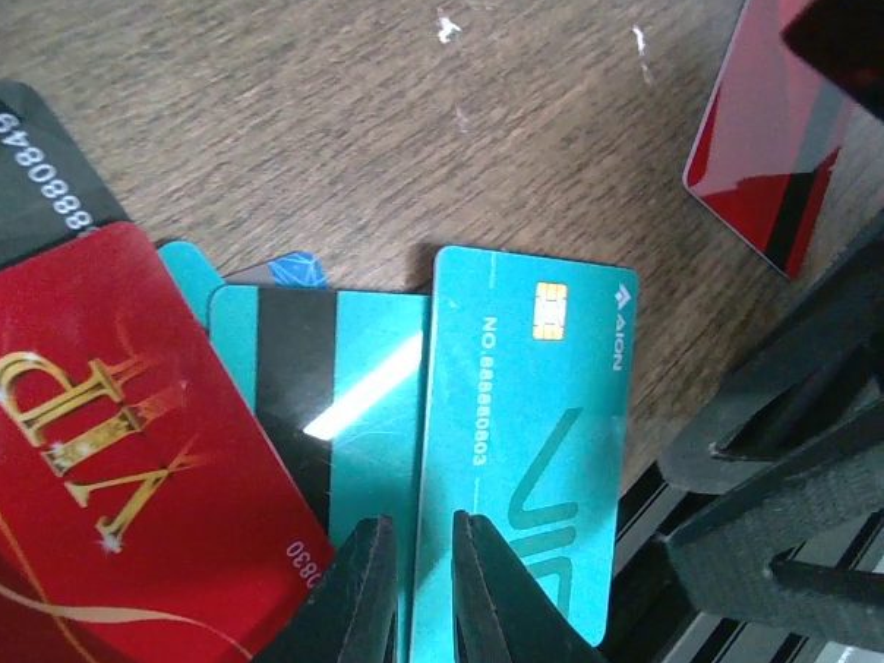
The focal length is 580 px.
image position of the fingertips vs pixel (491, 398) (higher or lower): Lower
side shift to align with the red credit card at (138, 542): Left 4.0 cm
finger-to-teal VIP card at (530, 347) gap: 4.2 cm
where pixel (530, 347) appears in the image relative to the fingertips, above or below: Above
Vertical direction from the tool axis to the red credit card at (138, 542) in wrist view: Up
